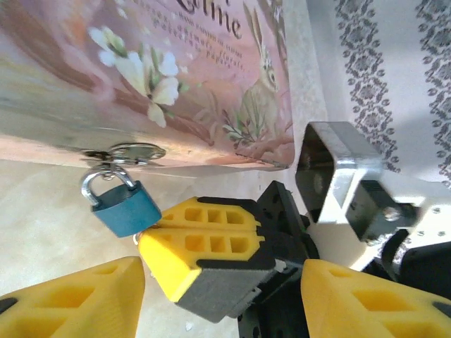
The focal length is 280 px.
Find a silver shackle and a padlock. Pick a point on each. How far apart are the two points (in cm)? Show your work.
Silver shackle: at (103, 169), depth ≈ 11.3 cm
Padlock: at (125, 208), depth ≈ 12.7 cm
Offset across the image ≈ 1.8 cm
Depth offset = 12.7 - 11.3 = 1.4 cm
Straight-line distance = sqrt(offset across the image^2 + depth offset^2) = sqrt(1.8^2 + 1.4^2) = 2.3 cm
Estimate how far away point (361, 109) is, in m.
0.591
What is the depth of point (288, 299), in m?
0.151
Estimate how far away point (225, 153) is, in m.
0.131
